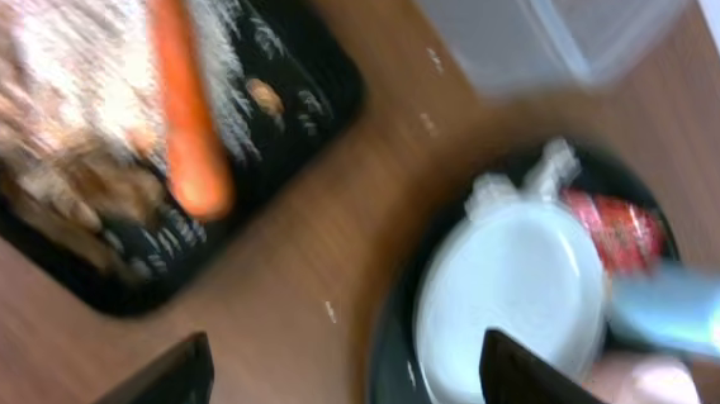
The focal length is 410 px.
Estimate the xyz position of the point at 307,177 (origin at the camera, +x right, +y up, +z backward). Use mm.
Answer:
(-35, 16, -272)

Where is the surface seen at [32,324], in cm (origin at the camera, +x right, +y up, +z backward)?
(-17.2, -6.4, -20.8)

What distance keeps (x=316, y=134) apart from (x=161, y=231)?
0.363 feet

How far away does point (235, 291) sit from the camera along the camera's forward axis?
252 millimetres

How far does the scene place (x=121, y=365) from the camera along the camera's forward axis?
226mm

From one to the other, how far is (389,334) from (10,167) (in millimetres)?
242

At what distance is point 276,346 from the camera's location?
0.26m

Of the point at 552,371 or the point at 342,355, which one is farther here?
the point at 342,355

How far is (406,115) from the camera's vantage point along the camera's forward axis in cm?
30.4

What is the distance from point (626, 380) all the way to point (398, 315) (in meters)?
0.22

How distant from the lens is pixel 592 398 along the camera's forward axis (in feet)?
0.21

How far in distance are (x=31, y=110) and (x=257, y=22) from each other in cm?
13.1

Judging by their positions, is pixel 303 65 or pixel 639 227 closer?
pixel 303 65

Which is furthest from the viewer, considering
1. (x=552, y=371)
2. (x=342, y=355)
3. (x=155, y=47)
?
(x=342, y=355)

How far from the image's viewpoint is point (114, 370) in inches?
8.83

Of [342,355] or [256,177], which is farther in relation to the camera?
[342,355]

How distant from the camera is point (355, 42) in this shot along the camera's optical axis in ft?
0.94

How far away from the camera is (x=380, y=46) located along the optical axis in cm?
29.5

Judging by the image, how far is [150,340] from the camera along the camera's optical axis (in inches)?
9.14

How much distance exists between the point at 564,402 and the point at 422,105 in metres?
0.27

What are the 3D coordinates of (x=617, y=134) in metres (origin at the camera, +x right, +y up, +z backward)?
(0.254, 0.066, -0.410)

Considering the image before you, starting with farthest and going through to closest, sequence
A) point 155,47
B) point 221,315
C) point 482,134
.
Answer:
point 482,134
point 221,315
point 155,47

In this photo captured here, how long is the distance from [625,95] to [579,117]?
0.237 feet
